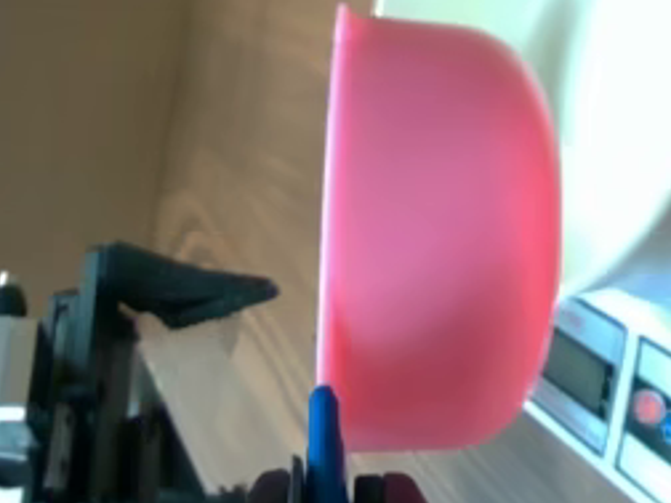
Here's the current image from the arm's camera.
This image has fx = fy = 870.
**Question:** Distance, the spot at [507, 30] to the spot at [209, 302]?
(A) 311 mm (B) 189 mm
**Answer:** (B) 189 mm

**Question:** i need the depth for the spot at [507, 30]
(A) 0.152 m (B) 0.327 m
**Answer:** (B) 0.327 m

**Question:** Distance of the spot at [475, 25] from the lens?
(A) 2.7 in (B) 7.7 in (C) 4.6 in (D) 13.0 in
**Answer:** (D) 13.0 in

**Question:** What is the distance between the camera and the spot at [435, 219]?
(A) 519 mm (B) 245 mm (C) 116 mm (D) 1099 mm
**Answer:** (C) 116 mm

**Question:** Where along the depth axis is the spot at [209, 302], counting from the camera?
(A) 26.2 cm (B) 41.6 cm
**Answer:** (B) 41.6 cm

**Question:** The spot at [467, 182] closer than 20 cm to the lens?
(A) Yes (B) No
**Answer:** (A) Yes

